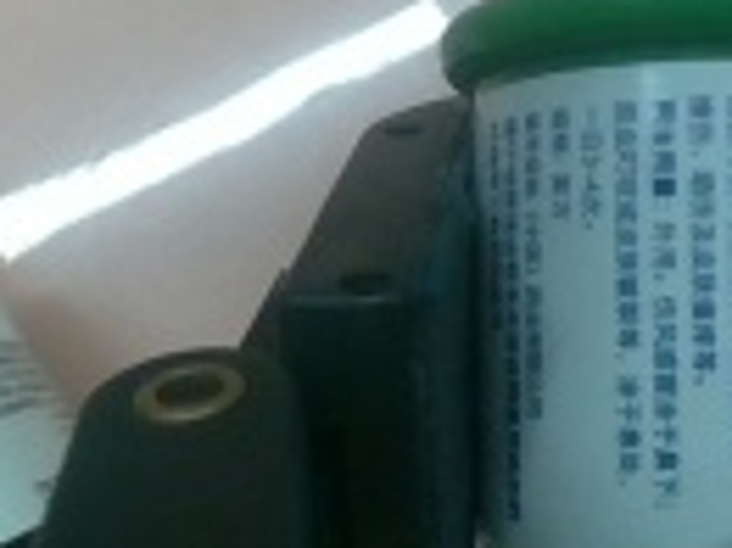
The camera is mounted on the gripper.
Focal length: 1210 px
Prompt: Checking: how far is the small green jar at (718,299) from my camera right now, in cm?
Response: about 8 centimetres

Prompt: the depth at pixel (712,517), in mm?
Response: about 83 millimetres

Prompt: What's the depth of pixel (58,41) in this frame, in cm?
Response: about 15 centimetres

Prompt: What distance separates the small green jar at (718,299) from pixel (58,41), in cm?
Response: about 10 centimetres

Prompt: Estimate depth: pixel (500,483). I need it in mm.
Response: about 93 millimetres

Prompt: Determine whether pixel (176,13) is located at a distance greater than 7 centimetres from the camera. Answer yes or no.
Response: yes

